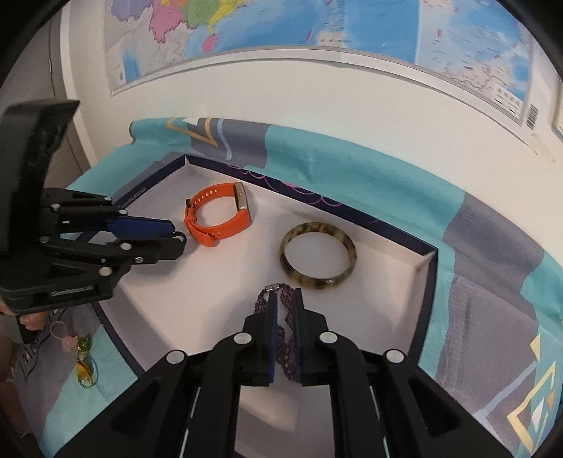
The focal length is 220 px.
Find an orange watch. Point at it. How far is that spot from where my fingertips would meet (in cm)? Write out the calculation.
Where the fingertips would meet: at (285, 303), depth ≈ 12.9 cm
Orange watch: at (206, 236), depth ≈ 17.0 cm
Ahead = object depth - fingertip depth = 17.0 - 12.9 = 4.1 cm
Right of the fingertips ≈ -6.4 cm
Down from the fingertips ≈ -4.3 cm
Straight-line distance = √(ahead² + right² + down²) = √(4.1² + (-6.4)² + (-4.3)²) = 8.7 cm
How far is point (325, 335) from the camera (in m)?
0.08
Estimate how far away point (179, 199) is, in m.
0.22
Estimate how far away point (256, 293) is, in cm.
15.3
